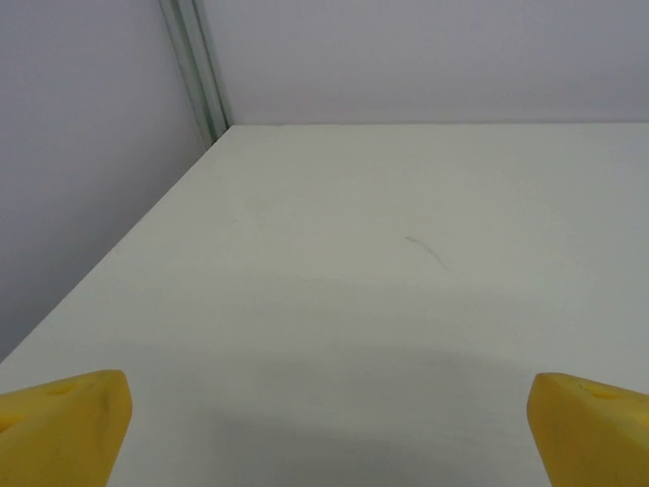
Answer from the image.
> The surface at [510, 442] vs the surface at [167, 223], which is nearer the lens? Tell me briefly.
The surface at [510, 442].
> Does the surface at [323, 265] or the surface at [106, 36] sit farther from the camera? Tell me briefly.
That would be the surface at [106, 36].
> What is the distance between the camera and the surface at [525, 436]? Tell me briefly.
It's about 16.3 cm away.
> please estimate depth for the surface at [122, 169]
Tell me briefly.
About 38.7 cm.
